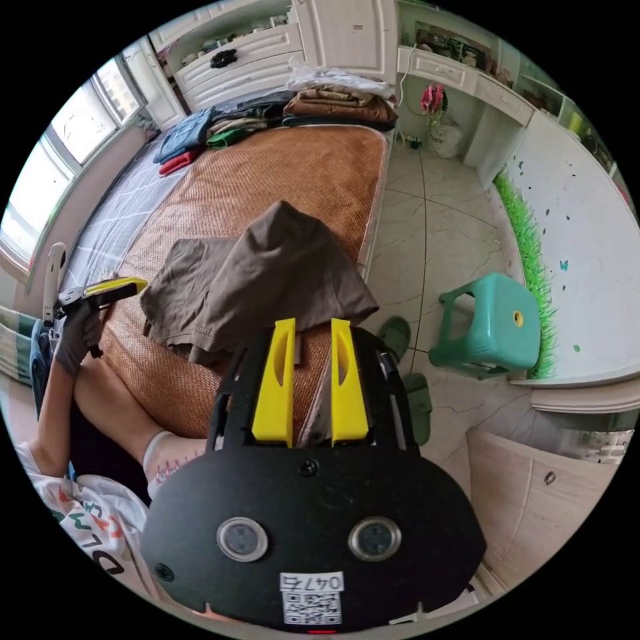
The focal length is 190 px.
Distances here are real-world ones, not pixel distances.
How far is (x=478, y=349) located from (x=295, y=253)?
0.586 metres

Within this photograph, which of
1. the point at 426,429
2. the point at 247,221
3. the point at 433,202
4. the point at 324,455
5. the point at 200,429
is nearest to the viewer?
the point at 324,455

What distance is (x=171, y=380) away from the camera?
24.1 centimetres

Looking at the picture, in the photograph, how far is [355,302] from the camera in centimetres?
24.5

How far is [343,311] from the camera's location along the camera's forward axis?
24.0 centimetres

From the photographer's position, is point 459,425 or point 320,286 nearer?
point 320,286

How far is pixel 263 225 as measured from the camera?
0.714ft

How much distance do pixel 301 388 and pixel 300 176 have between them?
428 mm

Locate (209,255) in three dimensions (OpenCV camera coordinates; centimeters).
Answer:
(-20.8, -12.6, 29.6)

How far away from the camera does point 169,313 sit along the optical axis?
10.63 inches

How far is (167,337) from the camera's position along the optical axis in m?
0.254

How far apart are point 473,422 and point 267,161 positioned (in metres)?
1.323

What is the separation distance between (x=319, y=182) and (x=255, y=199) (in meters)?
0.138

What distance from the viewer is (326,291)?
0.813 ft

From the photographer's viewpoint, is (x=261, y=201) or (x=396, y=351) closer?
(x=261, y=201)

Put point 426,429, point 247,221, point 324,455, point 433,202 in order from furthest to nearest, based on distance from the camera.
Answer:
1. point 433,202
2. point 426,429
3. point 247,221
4. point 324,455

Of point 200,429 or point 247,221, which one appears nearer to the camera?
point 200,429

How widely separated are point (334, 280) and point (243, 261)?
122 millimetres

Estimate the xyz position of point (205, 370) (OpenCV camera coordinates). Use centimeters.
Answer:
(-17.1, 6.9, 23.9)

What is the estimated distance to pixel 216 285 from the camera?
8.50 inches

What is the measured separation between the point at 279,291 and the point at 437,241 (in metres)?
1.007

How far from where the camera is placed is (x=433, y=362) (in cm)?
72.2

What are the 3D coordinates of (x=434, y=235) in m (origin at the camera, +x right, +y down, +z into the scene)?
(0.623, -0.490, 0.863)
